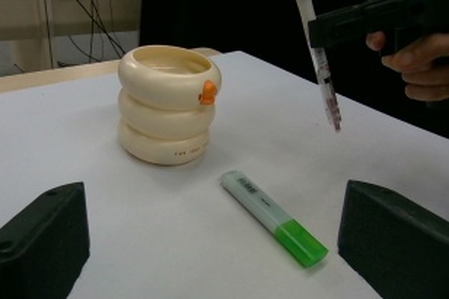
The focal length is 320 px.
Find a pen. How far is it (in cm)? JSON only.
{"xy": [306, 250], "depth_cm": 25.5}
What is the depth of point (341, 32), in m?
0.260
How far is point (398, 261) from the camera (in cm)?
7.6
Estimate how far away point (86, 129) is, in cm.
37.1
